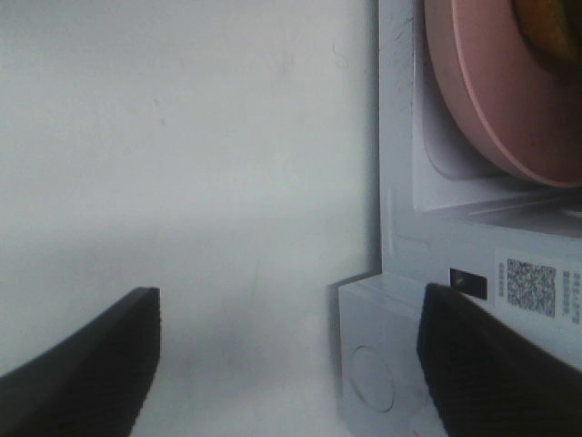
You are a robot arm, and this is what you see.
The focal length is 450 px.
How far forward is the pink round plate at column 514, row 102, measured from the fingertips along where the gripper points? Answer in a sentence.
Only counting the approach direction, the pink round plate at column 514, row 102 is forward of the fingertip plane by 6.9 inches.
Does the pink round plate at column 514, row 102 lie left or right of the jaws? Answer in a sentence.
The pink round plate at column 514, row 102 is positioned to the gripper's right.
